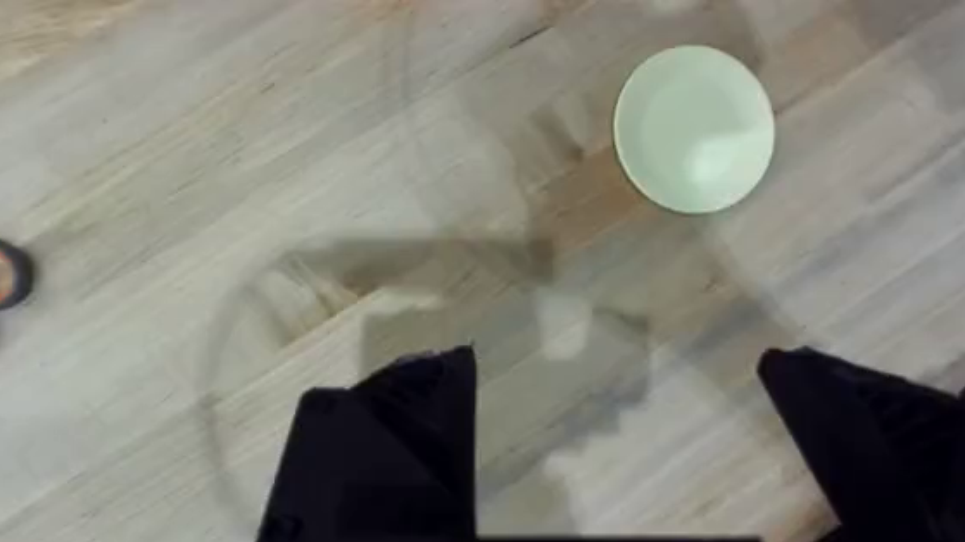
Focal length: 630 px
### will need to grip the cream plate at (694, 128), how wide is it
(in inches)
Around 4.5in

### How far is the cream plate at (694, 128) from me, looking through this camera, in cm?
Around 43.3cm

